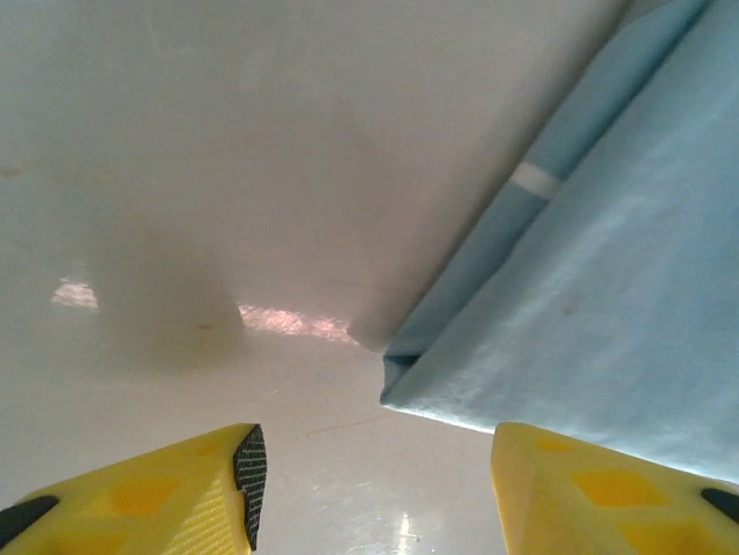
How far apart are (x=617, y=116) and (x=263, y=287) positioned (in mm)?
79

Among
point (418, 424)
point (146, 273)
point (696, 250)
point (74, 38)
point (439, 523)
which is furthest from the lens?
point (439, 523)

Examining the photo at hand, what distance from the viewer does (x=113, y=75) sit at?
66 mm

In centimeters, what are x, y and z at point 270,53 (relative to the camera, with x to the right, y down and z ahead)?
(-1.6, -3.5, 7.1)

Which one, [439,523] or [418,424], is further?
[439,523]

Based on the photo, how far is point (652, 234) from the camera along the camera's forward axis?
0.104 metres

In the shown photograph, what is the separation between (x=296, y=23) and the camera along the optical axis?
0.070 m

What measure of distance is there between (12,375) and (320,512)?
0.097 metres

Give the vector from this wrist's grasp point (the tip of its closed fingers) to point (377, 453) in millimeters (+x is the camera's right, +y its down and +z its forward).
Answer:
(1, 19, 44)

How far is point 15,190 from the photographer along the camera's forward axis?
70mm

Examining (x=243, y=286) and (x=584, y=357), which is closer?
(x=243, y=286)

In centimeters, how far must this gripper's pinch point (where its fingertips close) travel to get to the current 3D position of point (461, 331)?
3.2

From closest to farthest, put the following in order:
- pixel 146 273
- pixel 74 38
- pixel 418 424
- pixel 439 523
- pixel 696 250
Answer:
1. pixel 74 38
2. pixel 146 273
3. pixel 696 250
4. pixel 418 424
5. pixel 439 523

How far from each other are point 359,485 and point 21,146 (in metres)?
0.125

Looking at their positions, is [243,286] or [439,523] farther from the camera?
[439,523]

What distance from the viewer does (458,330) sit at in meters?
0.106

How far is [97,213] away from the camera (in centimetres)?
7.5

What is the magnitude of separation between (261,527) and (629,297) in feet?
0.411

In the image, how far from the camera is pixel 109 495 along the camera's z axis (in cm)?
6.7

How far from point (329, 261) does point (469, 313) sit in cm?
3.5

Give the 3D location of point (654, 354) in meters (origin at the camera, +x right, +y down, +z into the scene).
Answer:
(0.083, 0.023, 0.132)

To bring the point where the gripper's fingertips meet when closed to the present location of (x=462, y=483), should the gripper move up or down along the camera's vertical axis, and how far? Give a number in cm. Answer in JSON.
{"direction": "down", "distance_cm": 4.1}

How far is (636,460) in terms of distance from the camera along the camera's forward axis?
7.2 cm

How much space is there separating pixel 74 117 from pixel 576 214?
0.092m

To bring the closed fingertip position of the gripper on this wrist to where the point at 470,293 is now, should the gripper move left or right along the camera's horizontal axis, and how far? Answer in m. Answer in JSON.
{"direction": "right", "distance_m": 0.022}

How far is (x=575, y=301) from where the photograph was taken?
0.109m

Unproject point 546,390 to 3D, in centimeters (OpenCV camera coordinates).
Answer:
(4.9, 3.1, 12.5)
